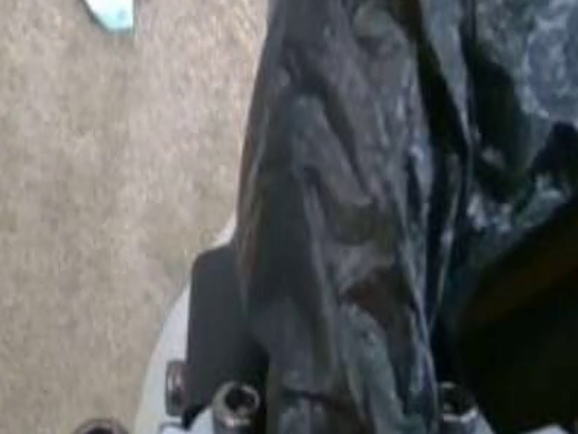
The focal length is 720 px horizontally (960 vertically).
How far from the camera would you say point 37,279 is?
42.9 cm

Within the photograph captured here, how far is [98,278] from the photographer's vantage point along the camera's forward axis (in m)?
0.454

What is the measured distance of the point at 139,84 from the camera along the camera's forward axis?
0.521m

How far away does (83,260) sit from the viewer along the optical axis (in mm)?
452

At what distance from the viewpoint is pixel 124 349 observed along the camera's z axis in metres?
0.450

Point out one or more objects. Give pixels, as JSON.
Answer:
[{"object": "crinkled black liner", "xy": [352, 298]}]

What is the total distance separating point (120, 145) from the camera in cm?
49.5

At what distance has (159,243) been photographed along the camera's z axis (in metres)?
0.490

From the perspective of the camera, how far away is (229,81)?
57.4cm
